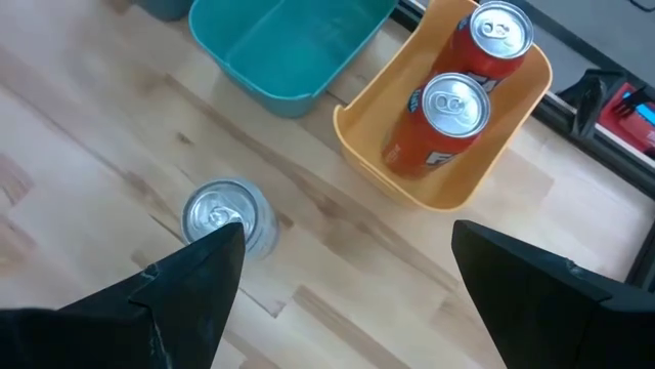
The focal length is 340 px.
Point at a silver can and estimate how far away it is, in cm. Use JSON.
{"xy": [228, 200], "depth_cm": 23.6}
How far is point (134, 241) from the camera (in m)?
0.340
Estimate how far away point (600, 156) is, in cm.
38.3
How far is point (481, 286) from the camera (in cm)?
9.2
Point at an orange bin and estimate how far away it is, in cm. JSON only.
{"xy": [364, 119], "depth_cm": 38.0}
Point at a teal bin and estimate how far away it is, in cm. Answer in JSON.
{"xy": [282, 44], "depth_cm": 39.6}
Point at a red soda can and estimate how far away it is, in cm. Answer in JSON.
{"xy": [485, 49], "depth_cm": 27.2}
